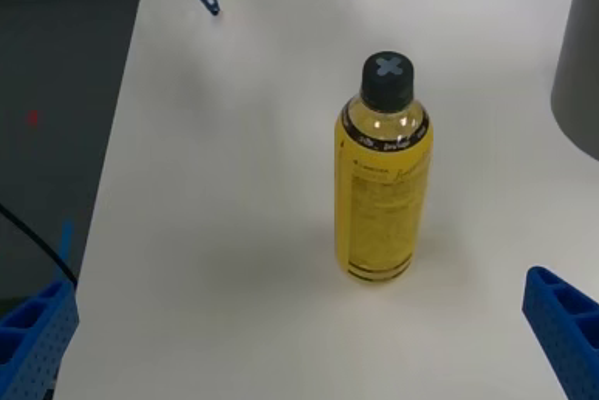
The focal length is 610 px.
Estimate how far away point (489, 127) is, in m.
0.562
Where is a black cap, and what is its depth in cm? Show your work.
Pixel: (383, 81)
Edges: (386, 51), (386, 112)
Span in the image = 112 - 51 = 61 px
Actual span ≈ 3.2 cm
Depth = focal length * actual span / span in the image = 610 * 3.2 / 61 = 32.0 cm
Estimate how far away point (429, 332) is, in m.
0.429
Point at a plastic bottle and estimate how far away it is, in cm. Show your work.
Pixel: (383, 146)
Edges: (336, 165), (427, 165)
Span in the image = 427 - 336 = 91 px
Actual span ≈ 5.4 cm
Depth = focal length * actual span / span in the image = 610 * 5.4 / 91 = 36.2 cm
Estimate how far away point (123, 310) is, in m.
0.429
